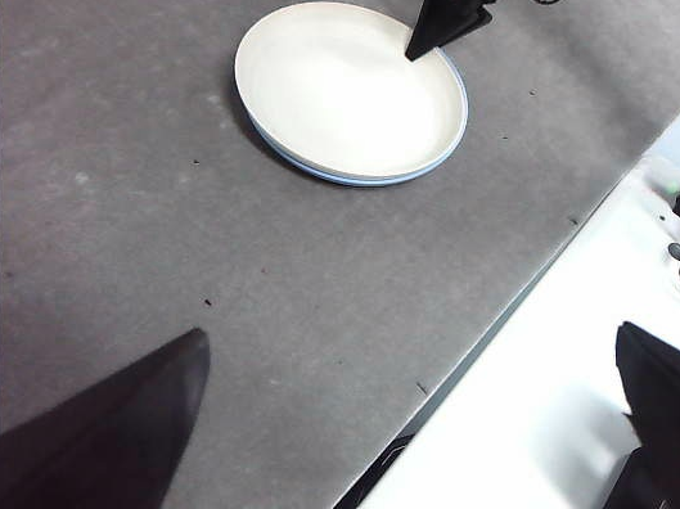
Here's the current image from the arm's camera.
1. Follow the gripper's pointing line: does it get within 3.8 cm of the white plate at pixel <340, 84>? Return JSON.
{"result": false}
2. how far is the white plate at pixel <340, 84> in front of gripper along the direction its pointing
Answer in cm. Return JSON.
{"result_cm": 44.1}
